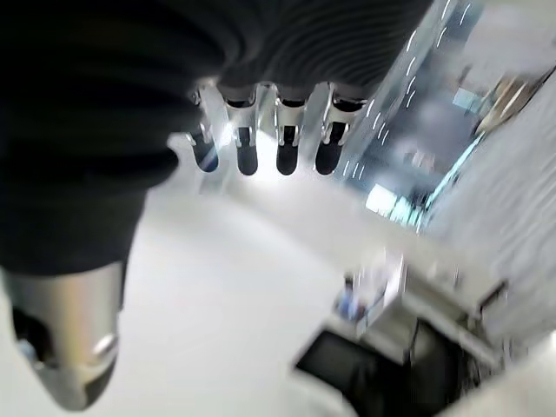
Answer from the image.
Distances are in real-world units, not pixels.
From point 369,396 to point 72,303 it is 1.213 m.
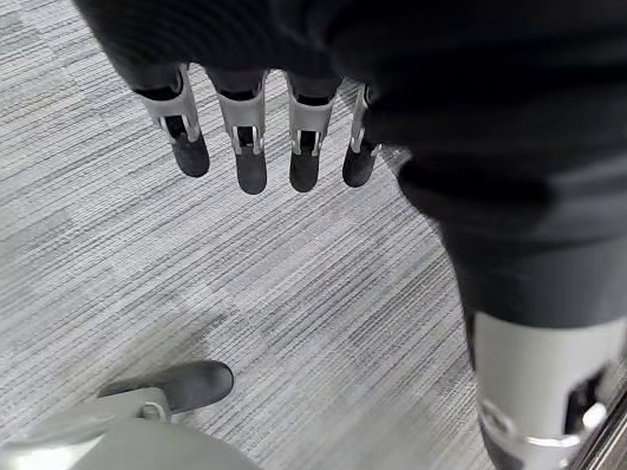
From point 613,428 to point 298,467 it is 0.560 m.
